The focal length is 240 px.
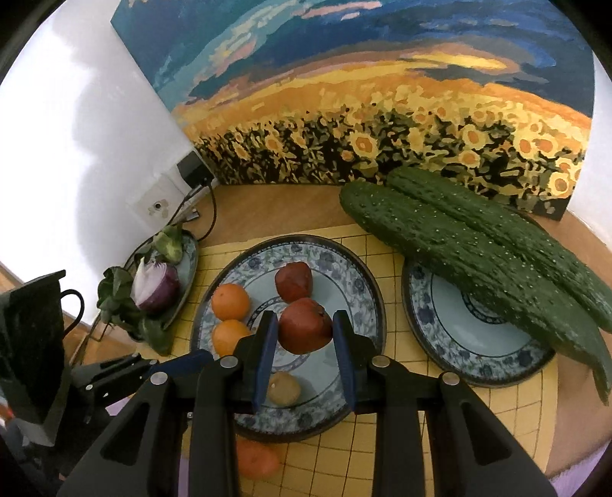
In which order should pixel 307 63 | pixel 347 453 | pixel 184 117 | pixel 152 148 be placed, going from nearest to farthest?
pixel 347 453, pixel 307 63, pixel 184 117, pixel 152 148

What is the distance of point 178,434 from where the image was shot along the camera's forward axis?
52 mm

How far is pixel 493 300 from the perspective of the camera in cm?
10.2

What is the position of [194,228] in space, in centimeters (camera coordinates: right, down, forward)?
(-17.8, -4.5, 34.4)

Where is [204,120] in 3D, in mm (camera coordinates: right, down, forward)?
(-139, -184, 259)

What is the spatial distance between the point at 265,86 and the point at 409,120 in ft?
0.457

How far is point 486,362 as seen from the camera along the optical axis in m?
0.107

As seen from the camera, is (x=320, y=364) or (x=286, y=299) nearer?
(x=320, y=364)

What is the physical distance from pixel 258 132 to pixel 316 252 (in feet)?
0.532

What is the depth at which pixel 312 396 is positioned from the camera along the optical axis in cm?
14.4

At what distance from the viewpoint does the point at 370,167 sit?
22.1 centimetres

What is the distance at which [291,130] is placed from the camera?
0.731ft

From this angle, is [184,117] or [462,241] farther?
[184,117]

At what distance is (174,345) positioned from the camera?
22.7 centimetres

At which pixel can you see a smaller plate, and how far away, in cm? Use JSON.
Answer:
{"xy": [439, 344], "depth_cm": 12.8}

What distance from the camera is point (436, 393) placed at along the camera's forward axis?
2.42 inches

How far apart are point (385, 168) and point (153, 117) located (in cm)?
34.8

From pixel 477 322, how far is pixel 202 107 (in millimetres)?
364

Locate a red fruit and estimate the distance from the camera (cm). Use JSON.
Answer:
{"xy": [305, 325], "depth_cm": 11.8}
